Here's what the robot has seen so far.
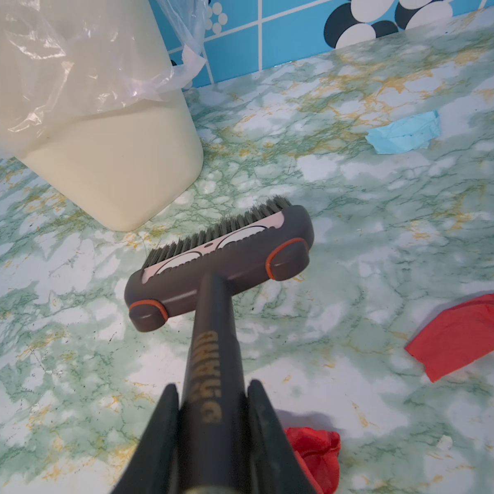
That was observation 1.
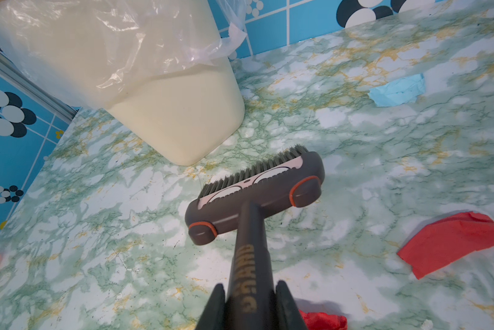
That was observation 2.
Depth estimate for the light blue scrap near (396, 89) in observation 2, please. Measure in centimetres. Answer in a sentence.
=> I'd say 29.7 cm.
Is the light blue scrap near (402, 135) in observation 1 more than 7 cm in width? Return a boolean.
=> false
